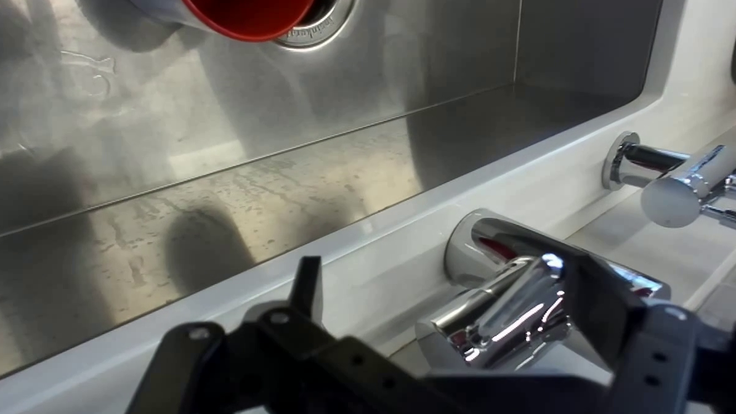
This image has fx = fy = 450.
For this image, is the chrome lever housing at 505,321 less than 530 mm away from the camera?
Options: No | Yes
Answer: Yes
Please give distance of the chrome lever housing at 505,321 from the surface at 449,65.
Options: 616 mm | 331 mm | 2128 mm | 1145 mm
Answer: 331 mm
What distance separates the surface at 291,53 from the camera?
Options: 168 mm | 770 mm | 359 mm
Answer: 359 mm
Give me the depth of the surface at 647,166.
Options: 382 mm | 593 mm
Answer: 382 mm
Measure how far the surface at 291,53 and the surface at 602,158 are from each other.
Options: 543 mm | 137 mm | 272 mm
Answer: 272 mm
